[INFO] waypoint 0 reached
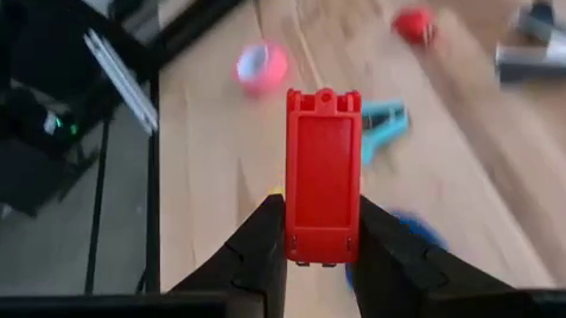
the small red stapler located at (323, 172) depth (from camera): 4 inches
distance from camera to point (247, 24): 19 inches
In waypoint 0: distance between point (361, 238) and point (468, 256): 7 inches
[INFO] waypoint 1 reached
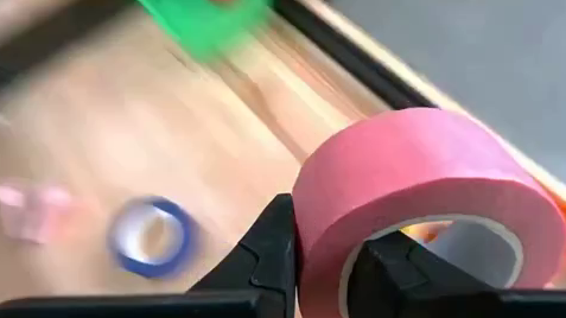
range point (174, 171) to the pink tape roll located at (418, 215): 12 inches
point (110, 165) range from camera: 14 inches
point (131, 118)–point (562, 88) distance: 53 inches
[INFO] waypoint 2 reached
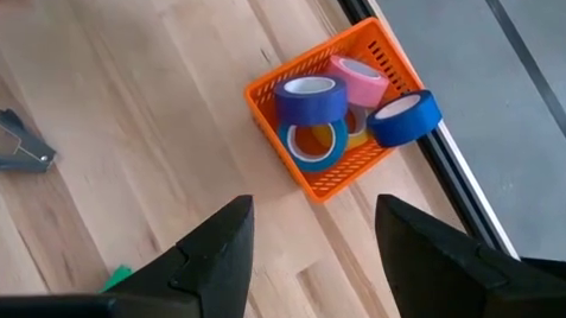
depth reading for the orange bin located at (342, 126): 13 inches
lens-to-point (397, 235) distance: 4 inches
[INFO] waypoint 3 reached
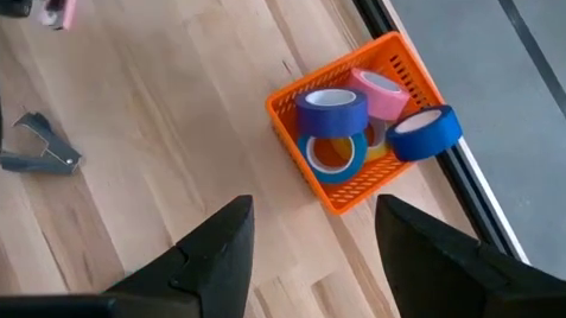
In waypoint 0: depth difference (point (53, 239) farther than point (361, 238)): 98 inches
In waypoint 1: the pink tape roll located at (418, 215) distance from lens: 3 inches
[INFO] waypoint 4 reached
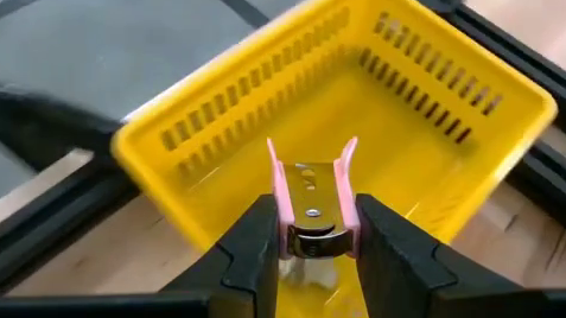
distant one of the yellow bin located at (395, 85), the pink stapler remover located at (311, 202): The yellow bin
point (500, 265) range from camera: 8 inches
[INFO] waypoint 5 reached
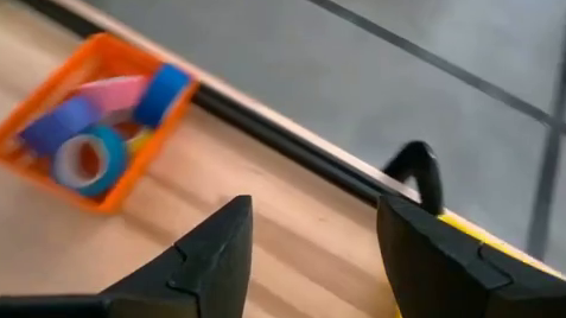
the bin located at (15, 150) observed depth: 12 inches
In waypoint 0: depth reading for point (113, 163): 98 inches
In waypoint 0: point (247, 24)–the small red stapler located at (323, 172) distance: 17 inches
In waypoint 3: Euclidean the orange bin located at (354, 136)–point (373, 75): 3 inches
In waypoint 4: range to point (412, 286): 3 inches
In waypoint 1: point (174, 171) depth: 14 inches
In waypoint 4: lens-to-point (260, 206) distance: 4 inches
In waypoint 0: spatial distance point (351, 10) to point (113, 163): 95 inches
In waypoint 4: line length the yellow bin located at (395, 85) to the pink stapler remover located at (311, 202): 6 inches
